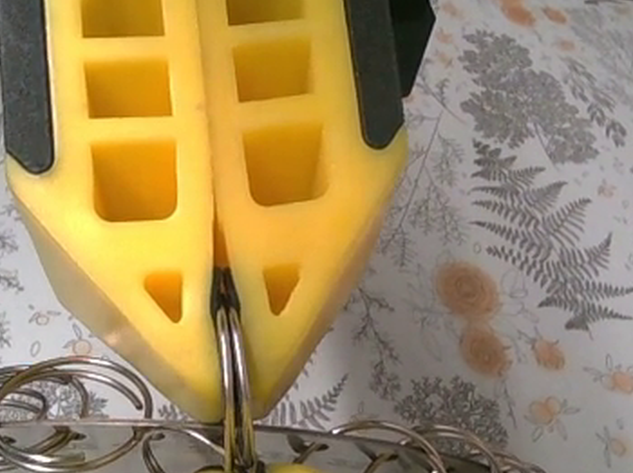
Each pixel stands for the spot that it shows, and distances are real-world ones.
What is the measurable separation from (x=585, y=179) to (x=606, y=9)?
257mm

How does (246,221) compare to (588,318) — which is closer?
(246,221)

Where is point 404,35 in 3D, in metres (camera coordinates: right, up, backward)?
(0.018, 0.042, -0.150)

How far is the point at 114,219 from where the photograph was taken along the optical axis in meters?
0.095

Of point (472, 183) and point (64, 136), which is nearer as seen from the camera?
point (64, 136)

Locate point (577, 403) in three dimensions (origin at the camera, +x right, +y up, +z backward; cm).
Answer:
(14.1, -9.1, -40.1)

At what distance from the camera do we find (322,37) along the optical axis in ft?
0.307

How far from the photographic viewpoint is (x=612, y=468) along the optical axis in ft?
1.247

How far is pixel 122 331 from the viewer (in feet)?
0.288

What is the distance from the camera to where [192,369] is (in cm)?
8.2

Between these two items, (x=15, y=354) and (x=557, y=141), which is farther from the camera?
(x=557, y=141)

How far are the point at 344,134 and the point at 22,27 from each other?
44mm

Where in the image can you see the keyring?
(236, 358)

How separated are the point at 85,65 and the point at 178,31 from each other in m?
0.013

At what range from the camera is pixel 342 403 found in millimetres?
362

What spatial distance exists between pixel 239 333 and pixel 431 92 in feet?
1.594

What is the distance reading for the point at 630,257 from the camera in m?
0.485

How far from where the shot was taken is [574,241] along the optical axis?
1.580ft
